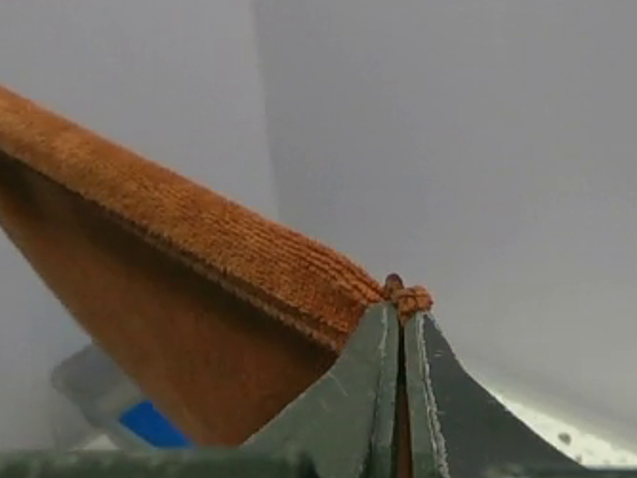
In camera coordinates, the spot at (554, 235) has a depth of 88.4 centimetres.
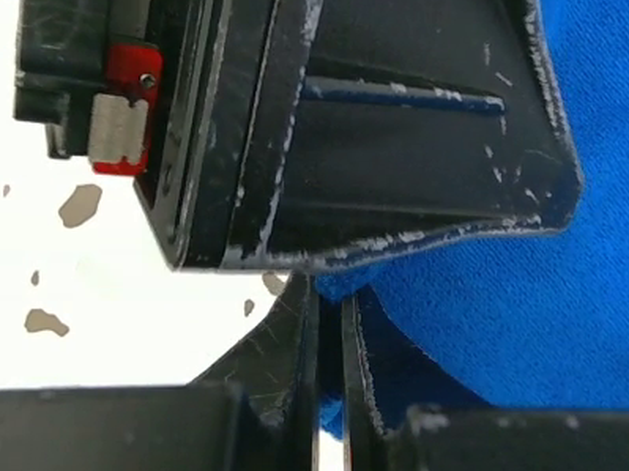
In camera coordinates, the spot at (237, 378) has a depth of 8.3 centimetres.
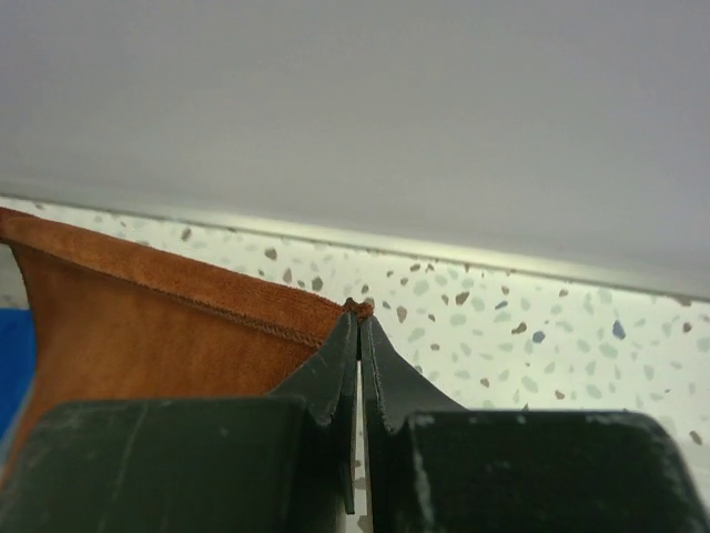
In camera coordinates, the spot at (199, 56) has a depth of 37.4 centimetres.
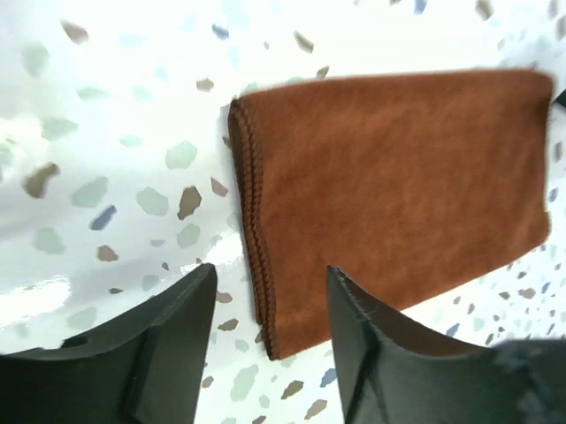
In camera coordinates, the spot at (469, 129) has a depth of 28.5 centimetres.
